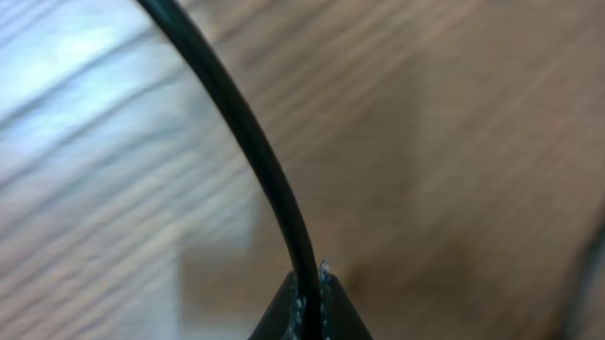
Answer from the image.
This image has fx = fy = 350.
The actual distance between pixel (x=331, y=172) and pixel (x=375, y=314) is close to 57 millimetres.
Looking through the camera, pixel (x=558, y=339) is about 138 millimetres away.
The z-distance from the camera to pixel (x=331, y=172) is 132 millimetres.
Pixel (x=273, y=50) has a depth from the camera of 131 millimetres.
From the viewpoint of this photo, pixel (x=372, y=179) is 133 millimetres away.
The distance from the camera to pixel (x=313, y=83) comes out to 132 millimetres.
Pixel (x=375, y=314) has a depth from the camera of 132 millimetres.
